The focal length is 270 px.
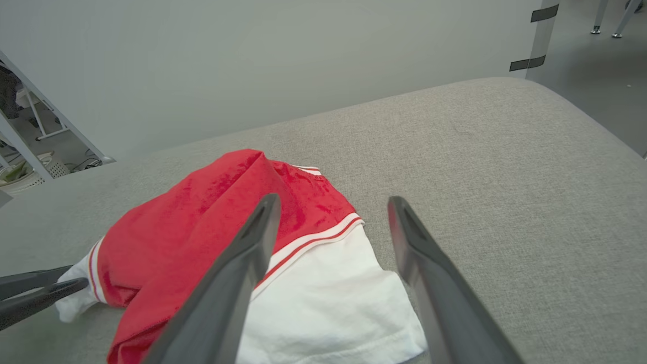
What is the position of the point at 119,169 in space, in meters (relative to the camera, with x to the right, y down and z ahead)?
(-0.369, -0.022, 0.480)

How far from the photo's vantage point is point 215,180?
0.265 metres

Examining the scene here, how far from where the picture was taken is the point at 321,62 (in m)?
0.572

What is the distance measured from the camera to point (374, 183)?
0.294 meters

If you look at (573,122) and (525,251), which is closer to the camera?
(525,251)

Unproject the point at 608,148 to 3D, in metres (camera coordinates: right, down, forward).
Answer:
(0.297, -0.035, 0.267)

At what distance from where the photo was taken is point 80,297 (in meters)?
0.251

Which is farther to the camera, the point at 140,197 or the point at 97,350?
the point at 140,197

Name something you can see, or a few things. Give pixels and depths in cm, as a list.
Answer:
- pale wall (247, 63): 58.5 cm

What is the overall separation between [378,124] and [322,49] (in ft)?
0.888

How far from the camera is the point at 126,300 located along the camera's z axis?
0.237 meters

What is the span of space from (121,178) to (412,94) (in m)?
0.504

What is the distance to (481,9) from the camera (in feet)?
1.567

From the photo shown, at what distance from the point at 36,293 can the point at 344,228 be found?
27.0 cm

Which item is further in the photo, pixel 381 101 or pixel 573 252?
pixel 381 101

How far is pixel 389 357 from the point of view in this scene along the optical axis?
7.12 inches

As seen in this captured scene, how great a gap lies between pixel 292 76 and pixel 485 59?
0.407 m

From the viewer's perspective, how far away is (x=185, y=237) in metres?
0.245
